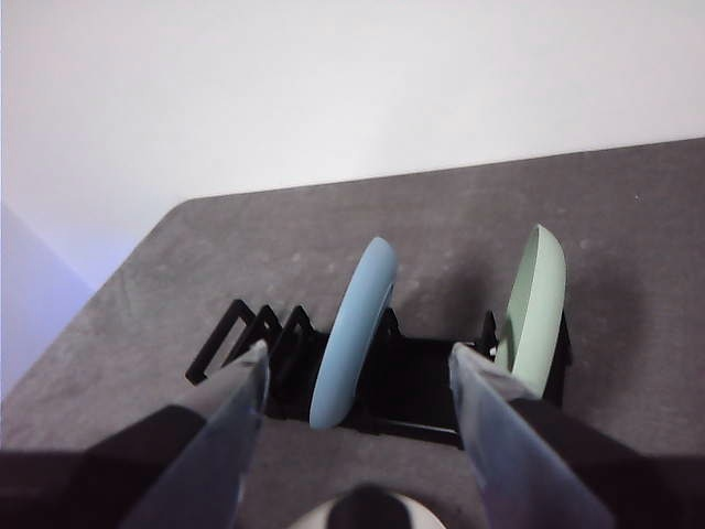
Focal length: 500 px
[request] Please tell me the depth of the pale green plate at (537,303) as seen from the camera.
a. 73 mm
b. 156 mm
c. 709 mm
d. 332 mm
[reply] d. 332 mm
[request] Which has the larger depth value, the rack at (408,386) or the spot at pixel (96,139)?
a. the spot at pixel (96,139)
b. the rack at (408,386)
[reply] a. the spot at pixel (96,139)
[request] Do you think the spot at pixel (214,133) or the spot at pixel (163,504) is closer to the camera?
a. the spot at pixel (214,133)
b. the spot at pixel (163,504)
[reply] b. the spot at pixel (163,504)
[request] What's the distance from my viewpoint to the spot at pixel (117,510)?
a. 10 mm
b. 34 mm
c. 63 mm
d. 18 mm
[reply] c. 63 mm
